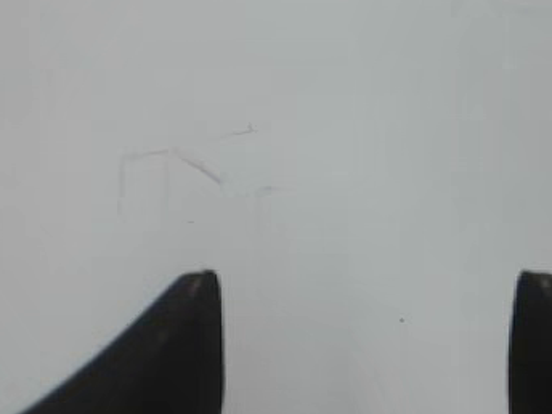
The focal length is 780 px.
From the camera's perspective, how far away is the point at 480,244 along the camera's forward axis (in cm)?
36.2

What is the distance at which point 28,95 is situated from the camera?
446 mm

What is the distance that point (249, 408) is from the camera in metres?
0.328

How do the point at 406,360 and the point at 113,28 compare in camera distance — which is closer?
the point at 406,360

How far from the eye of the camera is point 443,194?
15.00 inches

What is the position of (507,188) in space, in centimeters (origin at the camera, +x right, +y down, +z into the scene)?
(11.4, -0.9, 38.0)

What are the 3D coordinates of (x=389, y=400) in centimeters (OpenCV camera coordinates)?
(4.6, 7.7, 32.4)

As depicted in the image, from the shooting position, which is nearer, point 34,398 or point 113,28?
point 34,398

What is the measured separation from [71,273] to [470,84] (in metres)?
0.227

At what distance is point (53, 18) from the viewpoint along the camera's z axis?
1.588 ft

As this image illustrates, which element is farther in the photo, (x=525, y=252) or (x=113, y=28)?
(x=113, y=28)

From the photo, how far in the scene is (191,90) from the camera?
17.24 inches

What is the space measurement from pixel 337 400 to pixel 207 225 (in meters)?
0.106

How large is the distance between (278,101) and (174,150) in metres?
0.062

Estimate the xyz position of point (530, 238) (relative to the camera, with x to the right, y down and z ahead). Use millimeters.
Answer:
(119, 15, 362)

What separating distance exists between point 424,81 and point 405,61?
1.8 centimetres

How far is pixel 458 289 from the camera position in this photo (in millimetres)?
350

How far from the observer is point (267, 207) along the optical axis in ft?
1.265

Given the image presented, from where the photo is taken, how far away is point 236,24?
1.539ft

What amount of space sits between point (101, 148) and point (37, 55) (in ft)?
0.288
